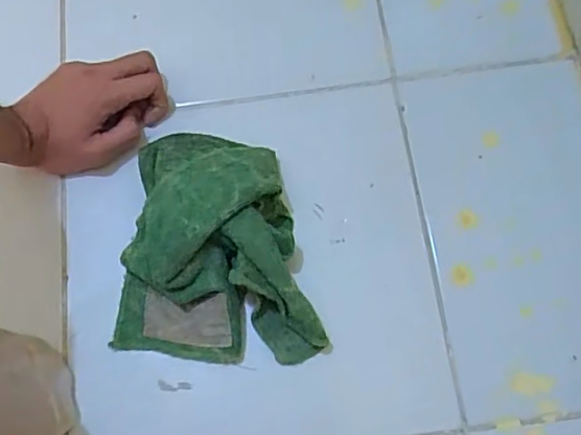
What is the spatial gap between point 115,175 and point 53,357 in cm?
15.9

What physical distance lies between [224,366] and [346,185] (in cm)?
17.8

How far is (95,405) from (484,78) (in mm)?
423

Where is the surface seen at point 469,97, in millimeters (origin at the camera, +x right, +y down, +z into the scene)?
(157, -105, 534)

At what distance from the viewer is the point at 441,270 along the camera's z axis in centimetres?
48.7

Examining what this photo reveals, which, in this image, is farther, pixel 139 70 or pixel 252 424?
pixel 139 70

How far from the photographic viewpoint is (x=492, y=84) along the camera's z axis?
53.6 centimetres

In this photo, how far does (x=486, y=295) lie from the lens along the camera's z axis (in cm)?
48.0

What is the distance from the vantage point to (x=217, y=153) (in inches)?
19.19

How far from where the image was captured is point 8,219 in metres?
0.531

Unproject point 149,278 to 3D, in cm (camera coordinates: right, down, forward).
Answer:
(-11.0, 4.8, 47.7)

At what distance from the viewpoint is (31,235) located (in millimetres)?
539

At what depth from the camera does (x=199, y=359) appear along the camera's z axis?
0.474 meters

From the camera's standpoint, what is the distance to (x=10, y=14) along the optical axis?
87.2cm

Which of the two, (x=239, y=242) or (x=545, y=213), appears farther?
(x=545, y=213)

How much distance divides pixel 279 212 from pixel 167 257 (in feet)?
0.316

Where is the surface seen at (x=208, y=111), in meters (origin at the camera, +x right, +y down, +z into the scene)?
(-0.073, -0.094, 0.539)

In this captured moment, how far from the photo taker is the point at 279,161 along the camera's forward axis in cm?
52.1

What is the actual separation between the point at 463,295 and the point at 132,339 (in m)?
0.262
